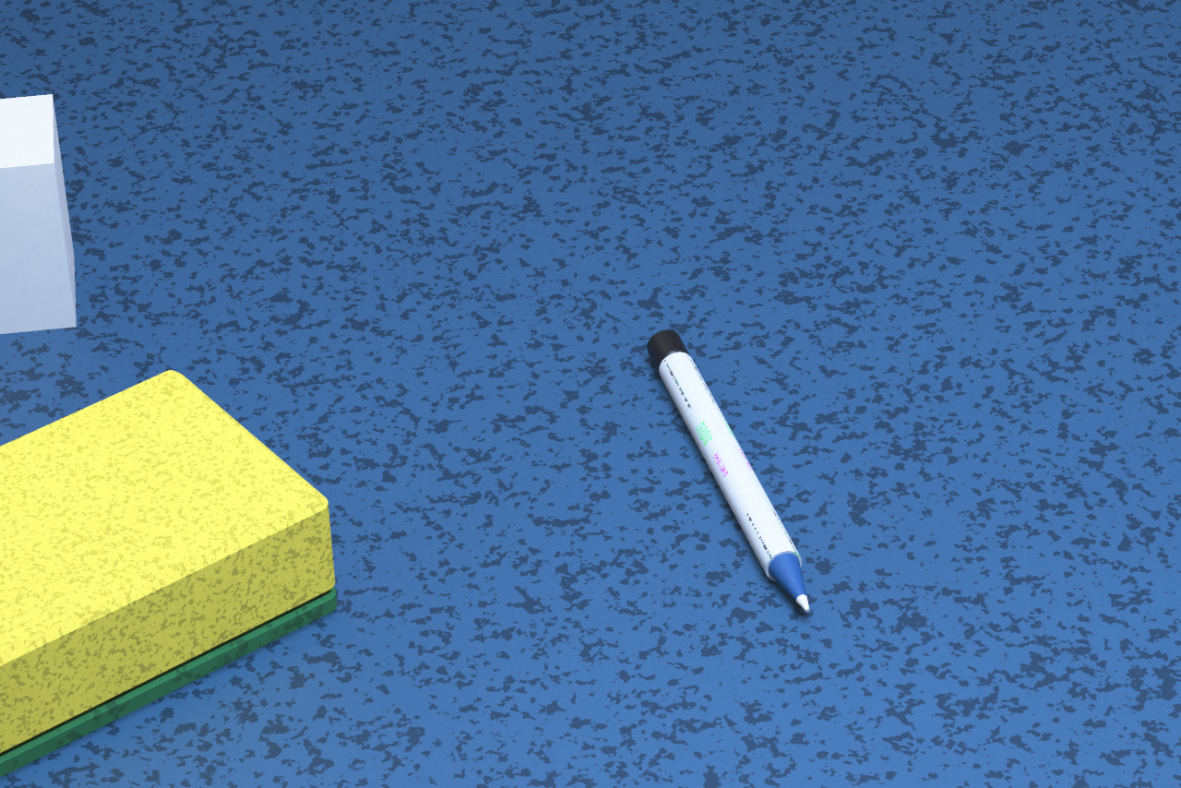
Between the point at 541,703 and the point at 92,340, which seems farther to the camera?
the point at 92,340

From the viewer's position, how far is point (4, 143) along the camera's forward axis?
3.295 feet

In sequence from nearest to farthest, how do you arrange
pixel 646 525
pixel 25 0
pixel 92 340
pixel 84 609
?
pixel 84 609, pixel 646 525, pixel 92 340, pixel 25 0

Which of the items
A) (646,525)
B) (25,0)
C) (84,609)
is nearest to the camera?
(84,609)

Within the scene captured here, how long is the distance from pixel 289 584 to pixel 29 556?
6.2 centimetres

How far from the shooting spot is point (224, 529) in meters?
0.903

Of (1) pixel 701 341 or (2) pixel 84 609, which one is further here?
(1) pixel 701 341

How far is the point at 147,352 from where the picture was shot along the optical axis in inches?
40.08

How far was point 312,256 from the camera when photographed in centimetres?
105.0

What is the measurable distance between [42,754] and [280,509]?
0.259 feet

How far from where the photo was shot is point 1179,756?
0.882 metres

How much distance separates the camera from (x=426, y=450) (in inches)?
38.61

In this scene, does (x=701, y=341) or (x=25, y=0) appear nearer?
(x=701, y=341)

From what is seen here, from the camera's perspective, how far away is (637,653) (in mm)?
916

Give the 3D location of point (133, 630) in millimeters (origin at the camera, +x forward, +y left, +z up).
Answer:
(891, 105, -54)

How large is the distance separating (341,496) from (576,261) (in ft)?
0.378

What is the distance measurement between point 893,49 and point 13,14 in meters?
0.263

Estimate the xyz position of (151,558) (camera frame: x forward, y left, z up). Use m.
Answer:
(0.895, 0.102, -0.038)

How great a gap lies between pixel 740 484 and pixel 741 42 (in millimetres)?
219

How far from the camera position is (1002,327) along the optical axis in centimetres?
101.6

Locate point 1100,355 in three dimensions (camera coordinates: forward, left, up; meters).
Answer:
(1.005, -0.132, 0.010)

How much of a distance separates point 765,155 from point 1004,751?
9.91 inches

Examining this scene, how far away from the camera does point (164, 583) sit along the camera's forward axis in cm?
89.0
